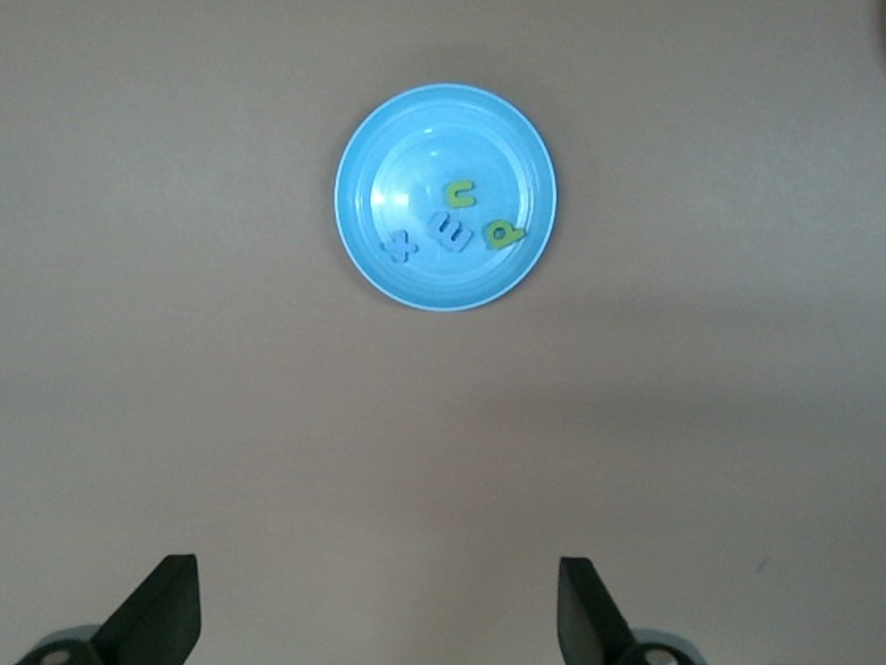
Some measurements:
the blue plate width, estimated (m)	0.199
